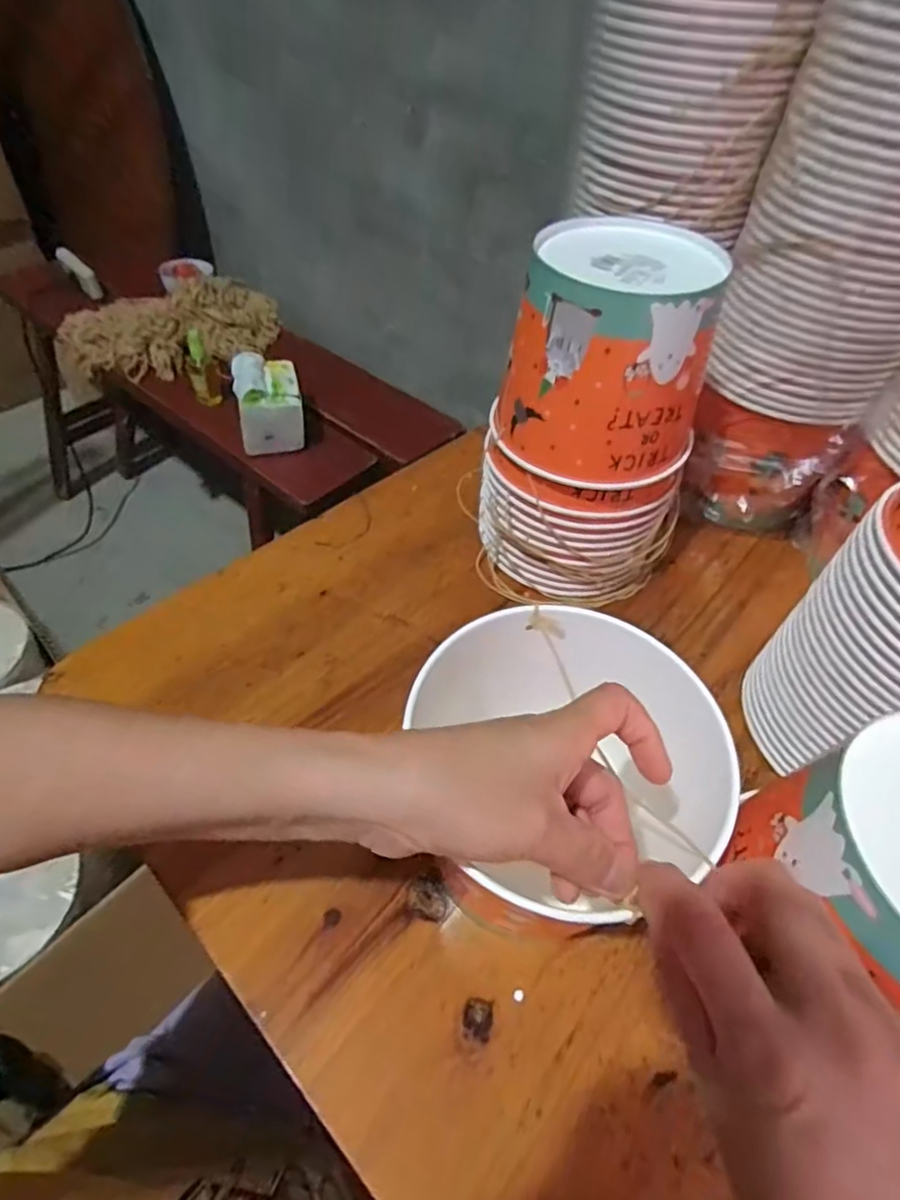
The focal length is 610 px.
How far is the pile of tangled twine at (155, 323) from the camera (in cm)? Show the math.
Endpoints: (70, 361), (275, 303)
Actual span ≈ 40.1 cm
Apparent span = √((275 − 70)² + (361 − 303)²) = 213 px
Depth = focal length × actual span / apparent span = 610 × 40.1 / 213 = 114.8 cm
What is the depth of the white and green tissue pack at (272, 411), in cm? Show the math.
Endpoints: (258, 354), (272, 455)
Actual span ≈ 16.2 cm
Apparent span = √((272 − 258)² + (455 − 354)²) = 102 px
Depth = focal length × actual span / apparent span = 610 × 16.2 / 102 = 96.9 cm
